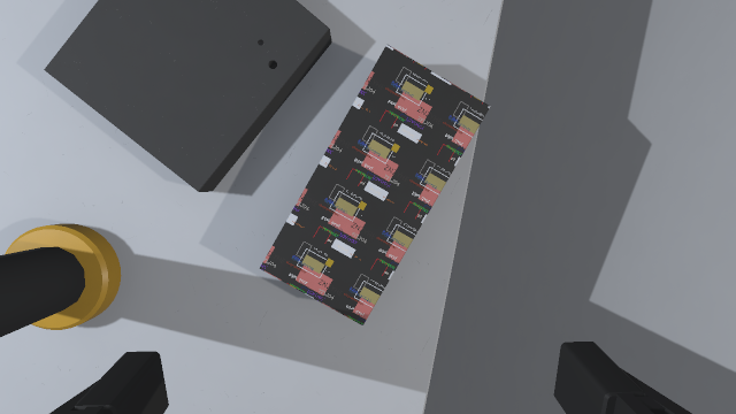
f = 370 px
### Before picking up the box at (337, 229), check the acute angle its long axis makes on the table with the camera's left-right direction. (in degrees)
60 deg.

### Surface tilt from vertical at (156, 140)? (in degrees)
90 deg.

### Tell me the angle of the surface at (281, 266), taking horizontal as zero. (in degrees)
0 deg.

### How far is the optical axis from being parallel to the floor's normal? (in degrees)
3 deg.

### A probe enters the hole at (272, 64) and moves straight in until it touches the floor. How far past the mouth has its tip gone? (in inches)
0.4 inches.

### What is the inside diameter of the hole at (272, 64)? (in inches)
0.3 inches.

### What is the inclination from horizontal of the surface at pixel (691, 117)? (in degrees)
90 deg.

